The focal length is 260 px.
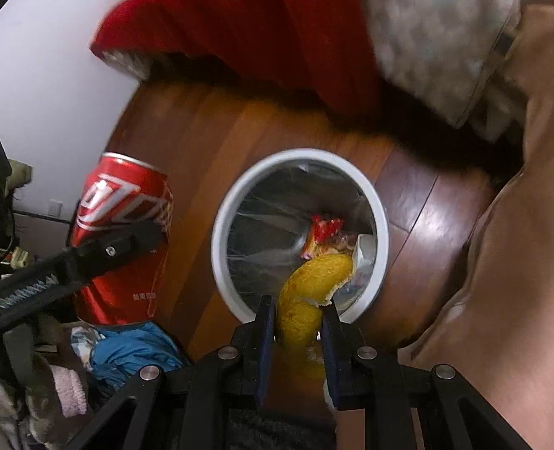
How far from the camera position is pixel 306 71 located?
0.494 metres

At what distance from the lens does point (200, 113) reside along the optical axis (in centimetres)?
89.8

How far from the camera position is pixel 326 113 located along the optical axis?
2.116 ft

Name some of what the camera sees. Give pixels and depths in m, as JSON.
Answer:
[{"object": "red blanket", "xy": [257, 15], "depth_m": 0.369}, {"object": "bin", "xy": [231, 204], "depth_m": 0.385}, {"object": "yellow peel", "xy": [307, 292], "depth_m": 0.110}]

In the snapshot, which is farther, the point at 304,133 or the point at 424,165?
the point at 304,133

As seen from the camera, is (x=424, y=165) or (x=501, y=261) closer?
(x=501, y=261)

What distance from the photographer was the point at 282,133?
701mm

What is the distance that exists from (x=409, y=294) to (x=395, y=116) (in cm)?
42.6

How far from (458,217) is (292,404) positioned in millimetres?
603

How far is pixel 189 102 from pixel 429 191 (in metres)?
0.947

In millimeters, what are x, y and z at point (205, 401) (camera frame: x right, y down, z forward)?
(-20, 47, 56)

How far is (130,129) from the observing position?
119.3 centimetres

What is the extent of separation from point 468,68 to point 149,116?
4.266 feet

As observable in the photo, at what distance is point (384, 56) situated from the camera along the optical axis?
1.072ft

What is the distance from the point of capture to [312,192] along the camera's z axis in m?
0.426

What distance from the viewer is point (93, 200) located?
0.463 ft

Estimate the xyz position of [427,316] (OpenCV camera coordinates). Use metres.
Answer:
(0.312, 0.189, 0.453)

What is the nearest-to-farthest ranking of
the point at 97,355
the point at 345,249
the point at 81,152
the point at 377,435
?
the point at 377,435 → the point at 345,249 → the point at 97,355 → the point at 81,152
